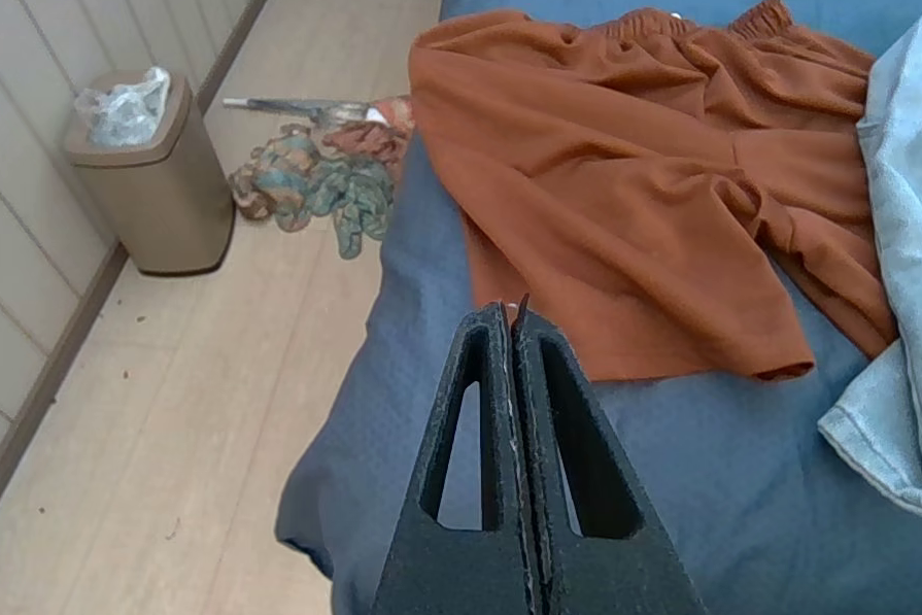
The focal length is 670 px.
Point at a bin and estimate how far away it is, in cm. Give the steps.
Location: (157, 182)
Opposite edges: (104, 211), (218, 161)
Size in pixels = √((218 − 104)² + (211 − 161)²) = 124 px
Actual size ≈ 23.5 cm
Depth = focal length × actual size / size in pixels = 670 × 23.5 / 124 = 127.0 cm
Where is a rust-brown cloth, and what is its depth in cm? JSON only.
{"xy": [642, 146], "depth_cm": 53.7}
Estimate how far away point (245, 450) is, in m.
1.170
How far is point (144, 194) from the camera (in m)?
1.197
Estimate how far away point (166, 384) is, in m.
1.250
